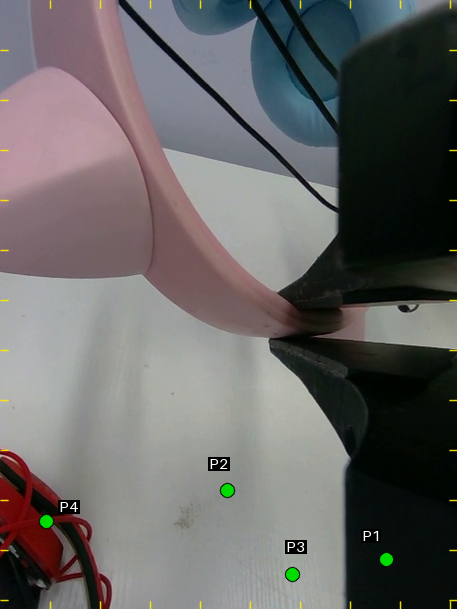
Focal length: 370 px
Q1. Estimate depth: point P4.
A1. 19 cm

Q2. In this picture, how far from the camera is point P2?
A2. 31 cm

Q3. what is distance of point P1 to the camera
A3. 3 cm

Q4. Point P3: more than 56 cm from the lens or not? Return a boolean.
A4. false

